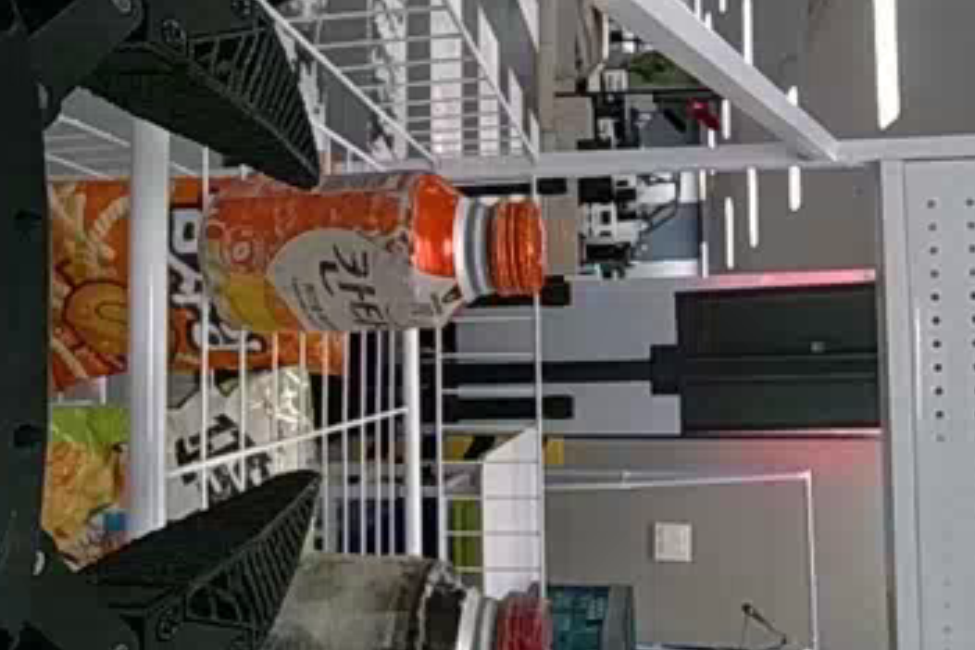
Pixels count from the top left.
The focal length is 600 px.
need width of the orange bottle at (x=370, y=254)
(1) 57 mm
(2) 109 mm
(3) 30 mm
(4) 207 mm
1
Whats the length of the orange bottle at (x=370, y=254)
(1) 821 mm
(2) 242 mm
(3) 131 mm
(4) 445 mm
3
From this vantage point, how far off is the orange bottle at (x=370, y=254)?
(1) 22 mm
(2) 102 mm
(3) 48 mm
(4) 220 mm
4
